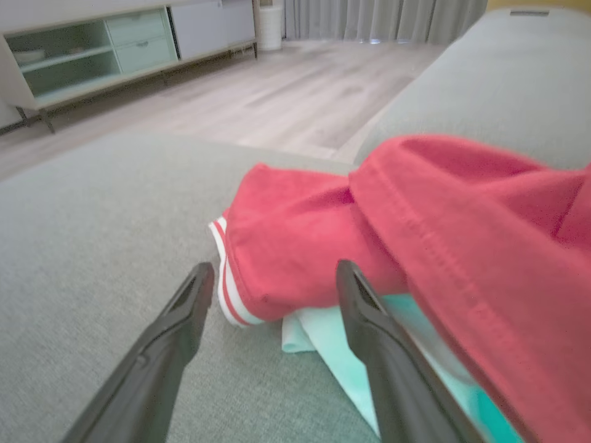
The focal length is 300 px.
pixel (564, 123) depth (from camera): 0.5 m
est. distance pixel (269, 384) to pixel (564, 123): 0.5 m
pixel (242, 102) vs pixel (269, 384) nearer: pixel (269, 384)
depth at pixel (339, 55): 2.8 m
